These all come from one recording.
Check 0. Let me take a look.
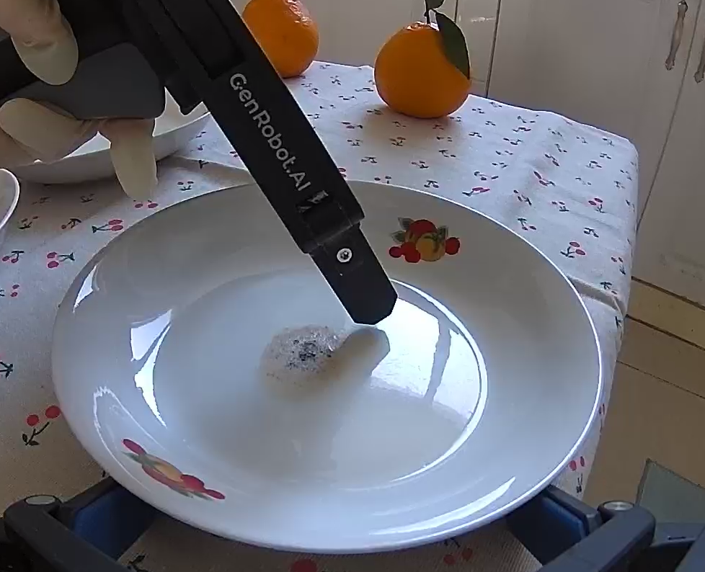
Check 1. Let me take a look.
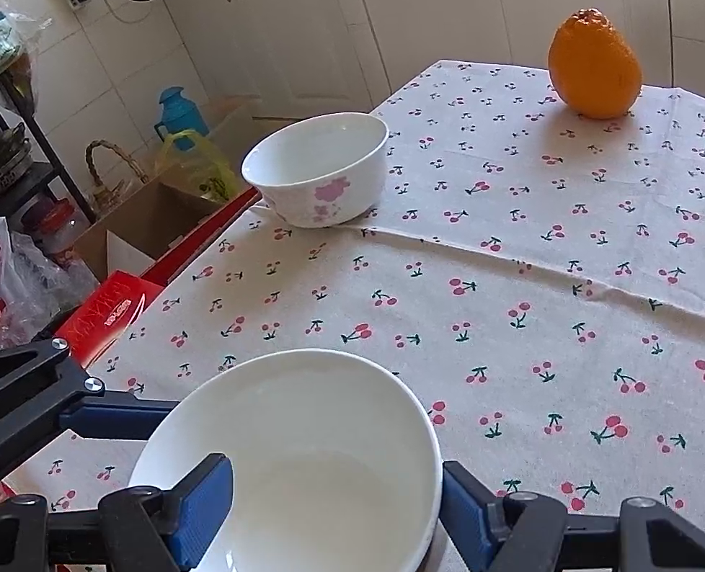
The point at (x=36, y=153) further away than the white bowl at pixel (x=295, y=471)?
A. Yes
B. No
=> A
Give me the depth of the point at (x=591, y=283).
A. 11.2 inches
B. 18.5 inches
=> A
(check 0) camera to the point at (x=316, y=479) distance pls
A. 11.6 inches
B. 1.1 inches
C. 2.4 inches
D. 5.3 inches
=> D
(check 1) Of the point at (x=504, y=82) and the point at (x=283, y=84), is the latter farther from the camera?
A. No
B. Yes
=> B
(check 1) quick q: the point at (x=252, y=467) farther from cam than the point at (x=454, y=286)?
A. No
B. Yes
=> A
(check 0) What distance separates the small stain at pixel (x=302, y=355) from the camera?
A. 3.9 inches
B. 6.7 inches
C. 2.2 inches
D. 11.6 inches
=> B
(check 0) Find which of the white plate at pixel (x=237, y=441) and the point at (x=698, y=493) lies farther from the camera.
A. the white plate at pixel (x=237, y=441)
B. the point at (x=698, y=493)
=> B
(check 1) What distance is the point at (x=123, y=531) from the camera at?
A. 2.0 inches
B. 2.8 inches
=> B
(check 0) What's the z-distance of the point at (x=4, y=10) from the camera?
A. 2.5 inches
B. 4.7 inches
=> B
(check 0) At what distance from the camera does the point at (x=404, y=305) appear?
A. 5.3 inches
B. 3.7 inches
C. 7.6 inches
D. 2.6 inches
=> C
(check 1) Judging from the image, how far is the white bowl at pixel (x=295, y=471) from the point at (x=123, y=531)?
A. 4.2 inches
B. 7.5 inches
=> A
